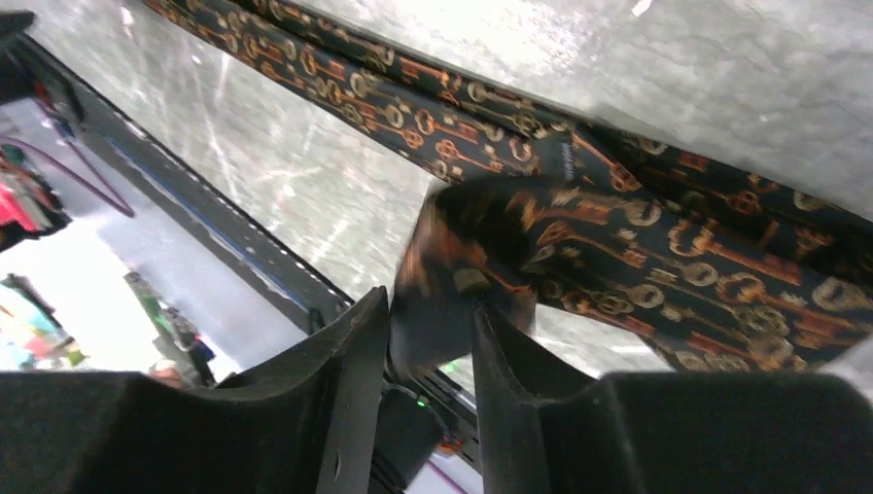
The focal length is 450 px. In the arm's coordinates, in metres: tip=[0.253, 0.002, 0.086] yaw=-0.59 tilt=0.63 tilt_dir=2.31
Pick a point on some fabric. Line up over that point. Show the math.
Fabric: pixel (589, 221)
Spot straight below the gripper: (439, 288)
Error right in the image ≈ 0.030 m
Error up in the image ≈ 0.009 m
Image right, in the arm's axes = (cos(yaw), sin(yaw)) = (cos(-0.59), sin(-0.59)) = (0.831, -0.556)
Image up, in the arm's axes = (-sin(yaw), cos(yaw)) = (0.556, 0.831)
Move = error right × image right + error up × image up = 0.030 × (0.831, -0.556) + 0.009 × (0.556, 0.831) = (0.030, -0.009) m
Target = tip + move = (0.253, 0.002) + (0.030, -0.009) = (0.283, -0.007) m
Length of the move = √(0.030² + (-0.009)²) = 0.031 m
Lined up already (within 0.02 m)? 0.031 ≥ 0.02, so no
